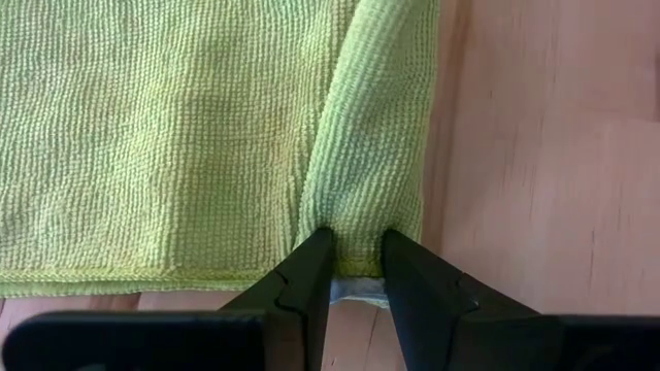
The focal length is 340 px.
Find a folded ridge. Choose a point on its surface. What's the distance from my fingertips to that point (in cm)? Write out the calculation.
Where the fingertips would meet: at (363, 247), depth ≈ 11.0 cm
Folded ridge: at (363, 211), depth ≈ 9.8 cm
Ahead = object depth − fingertip depth = 9.8 − 11.0 = -1.2 cm
Right of the fingertips ≈ -0.1 cm
Down from the fingertips ≈ -1.2 cm
Distance = √(ahead² + right² + down²) = √((-1.2)² + (-0.1)² + (-1.2)²) = 1.7 cm
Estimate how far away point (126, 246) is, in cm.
10.3
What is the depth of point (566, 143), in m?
0.102
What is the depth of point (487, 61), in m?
0.107
